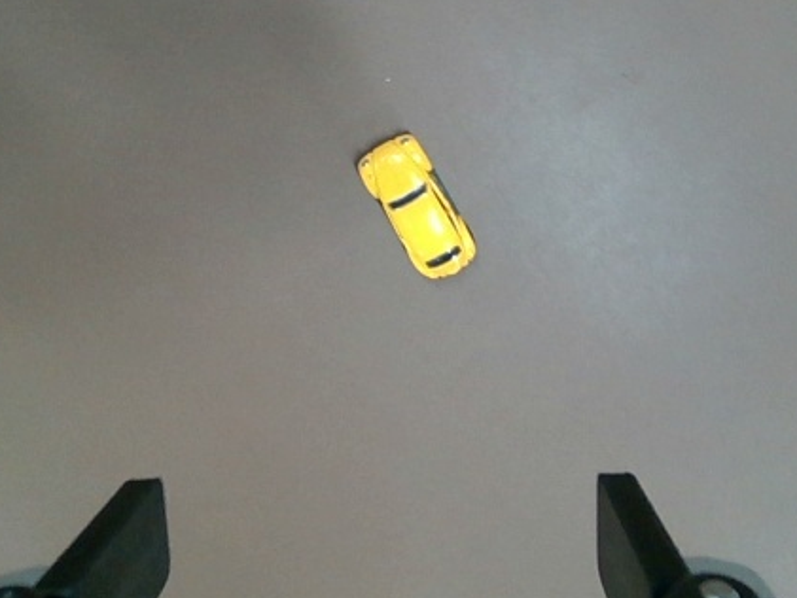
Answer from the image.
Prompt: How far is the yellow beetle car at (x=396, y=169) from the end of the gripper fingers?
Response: around 336 mm

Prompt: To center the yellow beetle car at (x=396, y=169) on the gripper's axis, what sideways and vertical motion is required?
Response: 10 mm left, then 54 mm up

